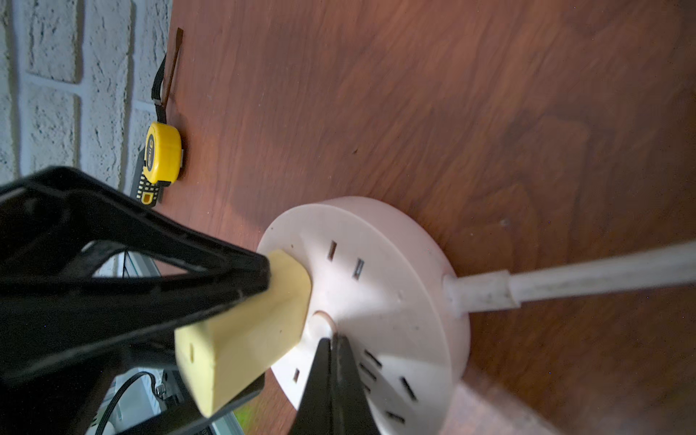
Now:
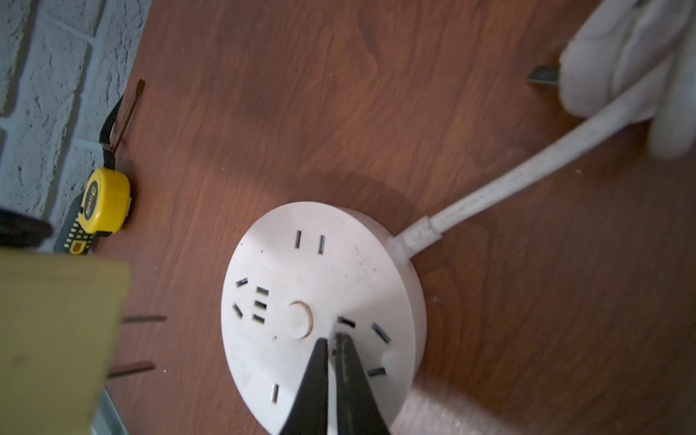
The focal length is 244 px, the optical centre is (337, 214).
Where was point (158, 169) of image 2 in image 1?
[202, 118]
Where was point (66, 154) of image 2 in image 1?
[129, 116]
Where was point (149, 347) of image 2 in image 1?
hidden
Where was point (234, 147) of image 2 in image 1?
[268, 81]
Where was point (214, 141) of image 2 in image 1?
[248, 79]
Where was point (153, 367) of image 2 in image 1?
hidden
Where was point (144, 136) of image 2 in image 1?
[187, 87]
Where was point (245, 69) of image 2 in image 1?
out of view
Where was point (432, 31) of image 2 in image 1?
out of view
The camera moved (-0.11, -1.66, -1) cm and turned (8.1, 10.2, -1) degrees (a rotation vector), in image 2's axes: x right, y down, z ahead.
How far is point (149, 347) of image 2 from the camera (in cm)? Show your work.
Match in image 1: hidden, so can't triangulate
Depth ~ 20.1 cm
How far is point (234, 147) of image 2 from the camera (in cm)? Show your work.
Match in image 1: (268, 81)
Lens distortion: small, but non-square pixels can throw off triangulation
Depth ~ 17.3 cm
